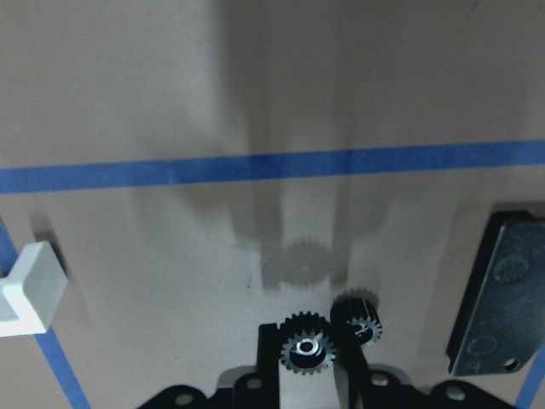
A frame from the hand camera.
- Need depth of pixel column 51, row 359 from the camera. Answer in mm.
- Pixel column 51, row 359 lies at roughly 188 mm from the camera.
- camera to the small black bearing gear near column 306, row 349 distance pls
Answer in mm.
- The camera is separated from the small black bearing gear near column 306, row 349 by 153 mm.
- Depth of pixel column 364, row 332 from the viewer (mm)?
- From where the picture was taken, pixel column 364, row 332 is about 175 mm away.
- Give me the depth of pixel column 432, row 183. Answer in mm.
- In this image, the depth of pixel column 432, row 183 is roughly 148 mm.
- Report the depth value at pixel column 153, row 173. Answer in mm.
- Pixel column 153, row 173 lies at roughly 141 mm from the camera.
